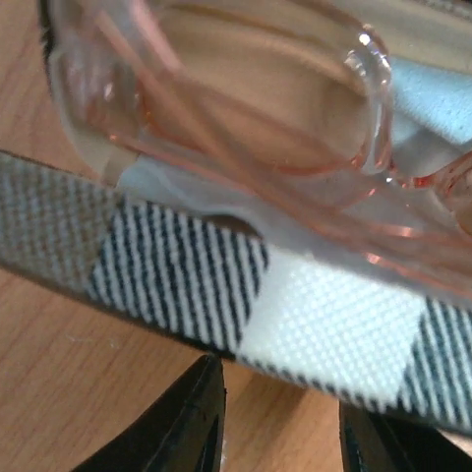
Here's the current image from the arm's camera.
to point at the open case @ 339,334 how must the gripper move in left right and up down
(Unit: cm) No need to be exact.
Roughly 1 centimeter right and 4 centimeters up.
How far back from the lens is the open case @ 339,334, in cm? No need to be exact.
Maybe 5 centimeters.
